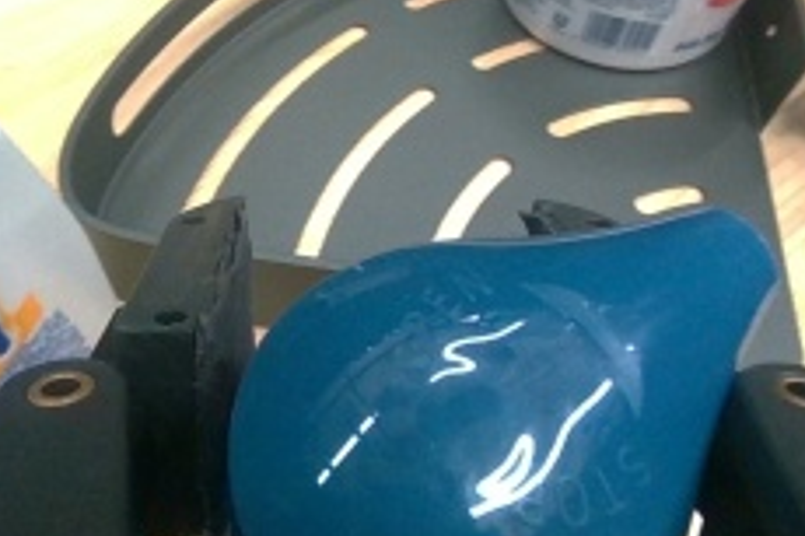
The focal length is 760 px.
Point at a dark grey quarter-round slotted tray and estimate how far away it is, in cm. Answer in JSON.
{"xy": [306, 117], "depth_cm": 27.5}
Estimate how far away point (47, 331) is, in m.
0.131
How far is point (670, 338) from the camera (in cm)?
7.7
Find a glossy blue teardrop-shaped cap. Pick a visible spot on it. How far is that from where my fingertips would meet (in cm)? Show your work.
Where the fingertips would meet: pixel (383, 289), depth ~ 11.4 cm
Glossy blue teardrop-shaped cap: pixel (484, 387), depth ~ 7.2 cm
Ahead = object depth - fingertip depth = 7.2 - 11.4 = -4.2 cm
Right of the fingertips ~ 0.6 cm
Down from the fingertips ~ 0.7 cm
Distance = sqrt(ahead**2 + right**2 + down**2) = sqrt((-4.2)**2 + 0.6**2 + 0.7**2) = 4.3 cm
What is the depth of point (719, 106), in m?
0.279
